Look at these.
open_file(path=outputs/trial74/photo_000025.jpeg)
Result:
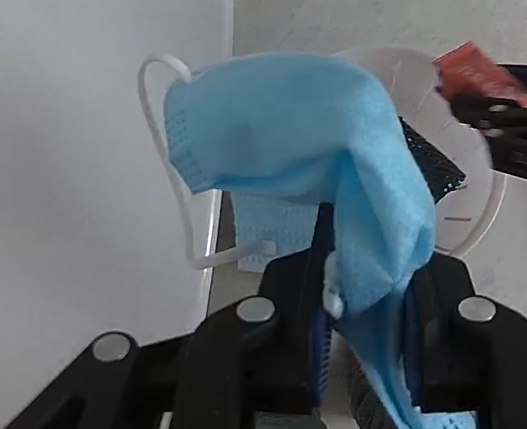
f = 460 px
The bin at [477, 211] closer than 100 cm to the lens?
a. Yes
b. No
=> a. Yes
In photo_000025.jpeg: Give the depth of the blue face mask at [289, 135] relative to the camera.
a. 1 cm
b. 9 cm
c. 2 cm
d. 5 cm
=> b. 9 cm
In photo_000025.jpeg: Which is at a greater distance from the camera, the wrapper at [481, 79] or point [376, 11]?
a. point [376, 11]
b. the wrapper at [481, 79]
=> a. point [376, 11]
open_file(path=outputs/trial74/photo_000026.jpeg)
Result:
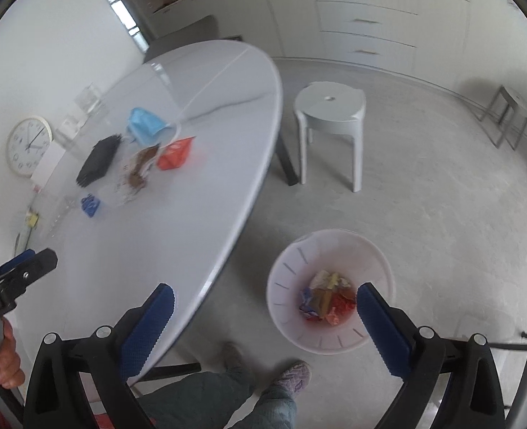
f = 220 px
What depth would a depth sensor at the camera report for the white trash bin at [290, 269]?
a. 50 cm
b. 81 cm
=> a. 50 cm
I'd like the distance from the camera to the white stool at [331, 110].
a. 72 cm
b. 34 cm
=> a. 72 cm
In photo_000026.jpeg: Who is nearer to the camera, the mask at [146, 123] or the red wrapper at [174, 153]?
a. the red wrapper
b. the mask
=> a. the red wrapper
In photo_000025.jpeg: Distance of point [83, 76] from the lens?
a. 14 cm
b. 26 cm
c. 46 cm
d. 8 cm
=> b. 26 cm
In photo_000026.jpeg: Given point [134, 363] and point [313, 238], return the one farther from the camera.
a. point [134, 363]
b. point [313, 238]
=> b. point [313, 238]
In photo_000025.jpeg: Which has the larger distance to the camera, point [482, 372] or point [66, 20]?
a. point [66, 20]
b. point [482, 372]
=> a. point [66, 20]
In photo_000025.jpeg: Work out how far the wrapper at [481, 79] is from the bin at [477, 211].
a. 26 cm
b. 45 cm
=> a. 26 cm
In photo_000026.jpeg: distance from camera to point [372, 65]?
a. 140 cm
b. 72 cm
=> a. 140 cm
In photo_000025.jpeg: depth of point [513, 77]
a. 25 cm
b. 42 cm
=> a. 25 cm
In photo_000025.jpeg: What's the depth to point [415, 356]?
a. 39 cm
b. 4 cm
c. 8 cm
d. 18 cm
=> c. 8 cm
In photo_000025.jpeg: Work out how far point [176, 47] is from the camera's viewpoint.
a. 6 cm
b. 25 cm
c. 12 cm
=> b. 25 cm
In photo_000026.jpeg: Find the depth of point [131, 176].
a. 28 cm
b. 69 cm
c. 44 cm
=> a. 28 cm
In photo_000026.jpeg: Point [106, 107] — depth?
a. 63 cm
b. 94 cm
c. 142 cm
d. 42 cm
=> a. 63 cm
